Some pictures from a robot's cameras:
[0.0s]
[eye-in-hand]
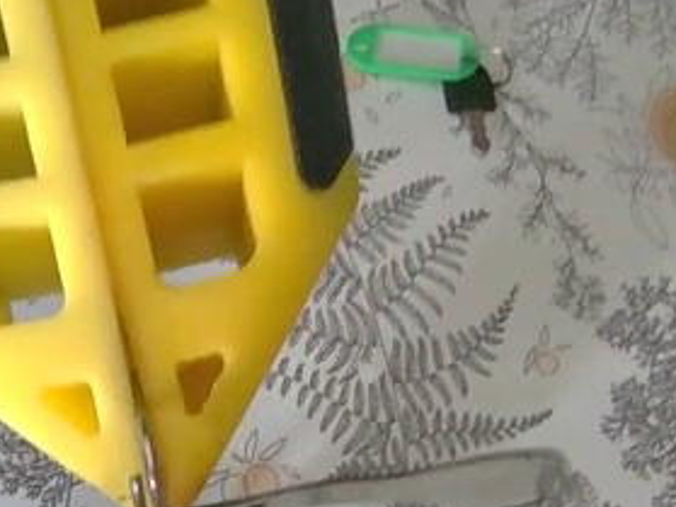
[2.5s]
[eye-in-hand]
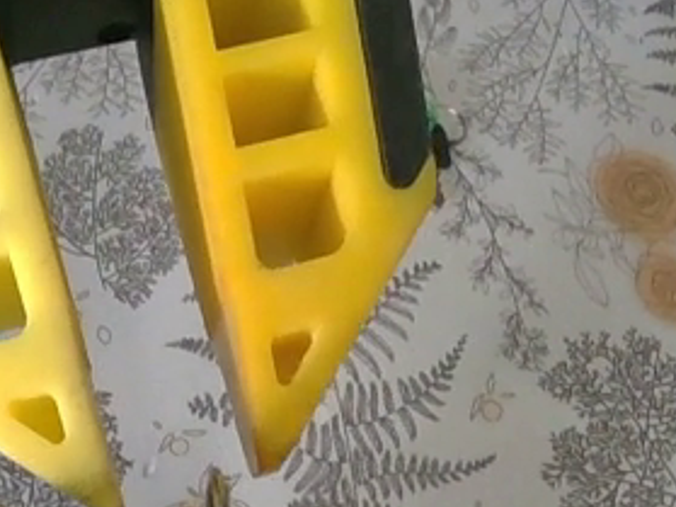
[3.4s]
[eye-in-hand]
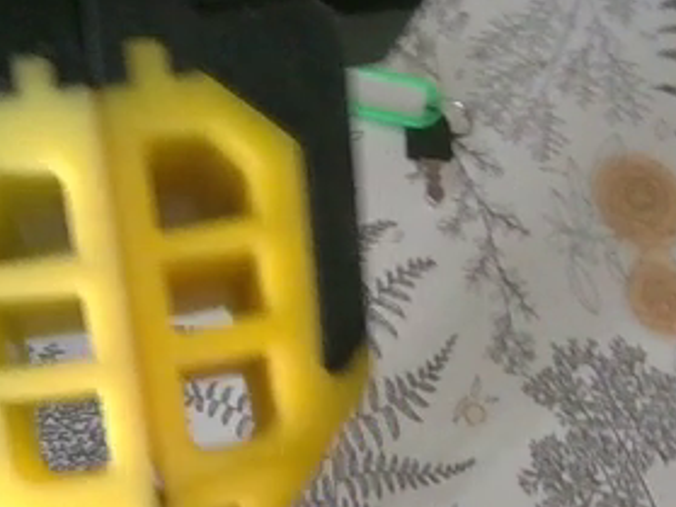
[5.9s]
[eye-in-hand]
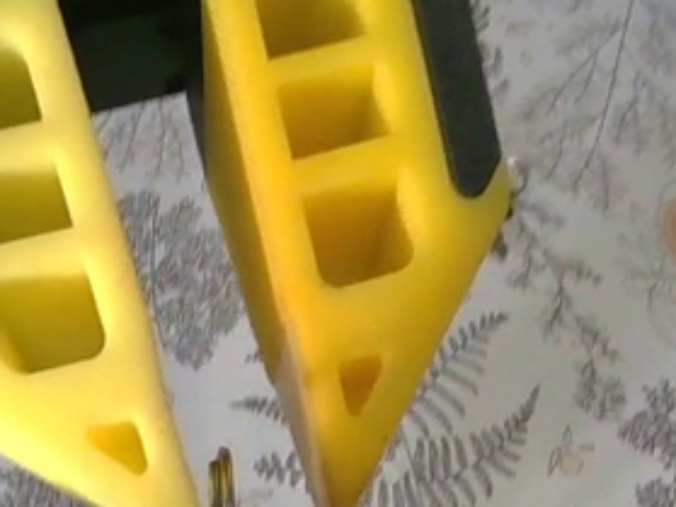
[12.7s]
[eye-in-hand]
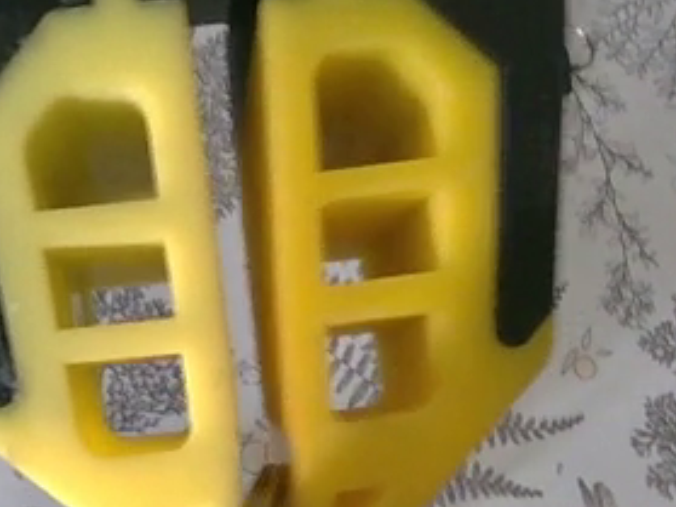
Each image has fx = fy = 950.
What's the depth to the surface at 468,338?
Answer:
0.092 m
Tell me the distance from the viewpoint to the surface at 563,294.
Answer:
0.313 m
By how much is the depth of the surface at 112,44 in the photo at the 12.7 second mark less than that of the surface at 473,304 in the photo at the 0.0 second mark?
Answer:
0.238 m
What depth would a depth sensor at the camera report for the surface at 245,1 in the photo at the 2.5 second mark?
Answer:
0.107 m
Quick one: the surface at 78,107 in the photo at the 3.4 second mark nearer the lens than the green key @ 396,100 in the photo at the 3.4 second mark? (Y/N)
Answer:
Y
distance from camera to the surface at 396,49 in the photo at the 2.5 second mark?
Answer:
0.106 m
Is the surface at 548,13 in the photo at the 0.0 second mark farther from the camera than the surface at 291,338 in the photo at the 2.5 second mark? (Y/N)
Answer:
Y
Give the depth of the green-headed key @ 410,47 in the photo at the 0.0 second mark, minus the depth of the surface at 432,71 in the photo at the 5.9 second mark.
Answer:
0.258 m
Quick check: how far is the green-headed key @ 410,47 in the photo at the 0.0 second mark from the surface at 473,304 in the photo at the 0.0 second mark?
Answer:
0.103 m
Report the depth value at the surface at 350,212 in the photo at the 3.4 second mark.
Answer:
0.100 m
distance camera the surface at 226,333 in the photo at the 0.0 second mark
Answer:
0.092 m
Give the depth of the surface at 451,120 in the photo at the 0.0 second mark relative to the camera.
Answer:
0.351 m
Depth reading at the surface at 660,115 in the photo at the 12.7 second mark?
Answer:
0.348 m
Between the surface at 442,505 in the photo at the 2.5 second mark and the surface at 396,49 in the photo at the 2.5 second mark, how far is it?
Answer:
0.221 m
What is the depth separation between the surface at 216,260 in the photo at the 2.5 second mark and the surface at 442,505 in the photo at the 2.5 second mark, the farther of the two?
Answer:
0.199 m
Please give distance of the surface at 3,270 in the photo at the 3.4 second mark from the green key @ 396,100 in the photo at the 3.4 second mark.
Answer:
0.286 m
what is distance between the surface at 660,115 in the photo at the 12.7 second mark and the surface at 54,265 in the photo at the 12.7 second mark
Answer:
0.302 m
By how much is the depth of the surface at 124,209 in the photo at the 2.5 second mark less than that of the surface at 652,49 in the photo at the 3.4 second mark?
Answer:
0.087 m
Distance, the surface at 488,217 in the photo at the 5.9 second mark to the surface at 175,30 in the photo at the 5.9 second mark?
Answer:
0.063 m
